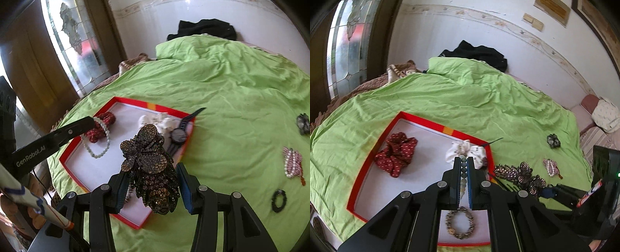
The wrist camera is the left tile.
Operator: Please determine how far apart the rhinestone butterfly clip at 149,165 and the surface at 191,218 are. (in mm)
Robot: roughly 144 millimeters
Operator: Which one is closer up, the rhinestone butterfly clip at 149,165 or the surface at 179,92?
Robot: the rhinestone butterfly clip at 149,165
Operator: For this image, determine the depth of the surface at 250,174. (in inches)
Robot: roughly 6.7 inches
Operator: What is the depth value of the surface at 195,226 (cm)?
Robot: roughly 14.1 centimeters
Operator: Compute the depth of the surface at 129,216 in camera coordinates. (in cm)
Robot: roughly 17.0 centimeters
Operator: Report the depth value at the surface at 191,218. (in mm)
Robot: roughly 153 millimeters
